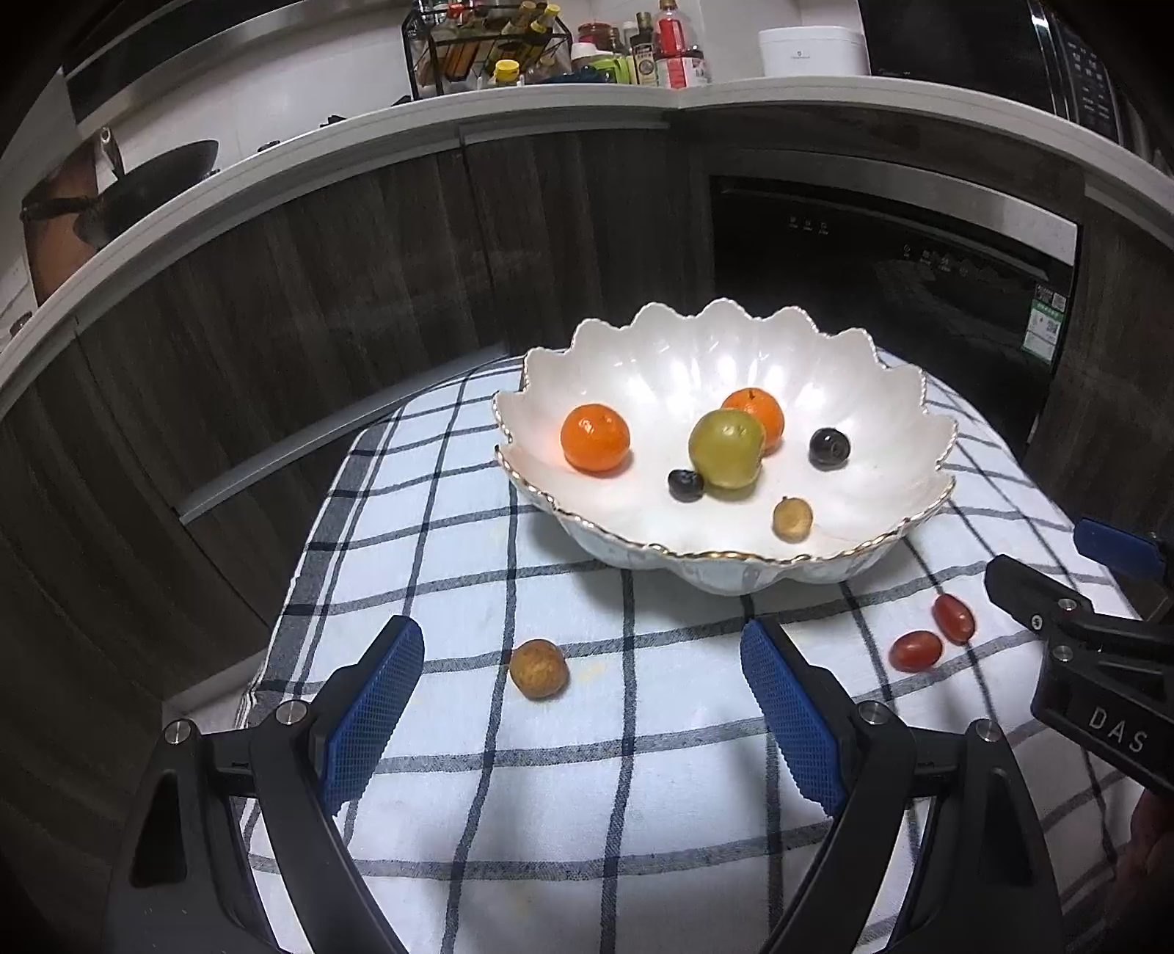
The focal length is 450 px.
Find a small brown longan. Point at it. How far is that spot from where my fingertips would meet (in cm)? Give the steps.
Where the fingertips would meet: pixel (578, 618), depth: about 13.1 cm
Small brown longan: pixel (540, 671), depth: about 18.4 cm
Forward = object depth - fingertip depth = 18.4 - 13.1 = 5.3 cm
Right of the fingertips: about -1.6 cm
Down from the fingertips: about 3.8 cm
Total distance = sqrt(forward^2 + right^2 + down^2) = sqrt(5.3^2 + (-1.6)^2 + 3.8^2) = 6.7 cm
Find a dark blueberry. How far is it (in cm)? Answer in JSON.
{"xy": [829, 448], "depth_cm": 25.9}
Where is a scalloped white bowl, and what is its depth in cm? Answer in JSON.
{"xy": [666, 369], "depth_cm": 35.7}
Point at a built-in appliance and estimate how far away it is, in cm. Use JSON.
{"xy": [829, 246], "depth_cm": 49.2}
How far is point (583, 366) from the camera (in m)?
0.34
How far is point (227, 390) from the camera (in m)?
0.46
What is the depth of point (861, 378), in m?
0.28
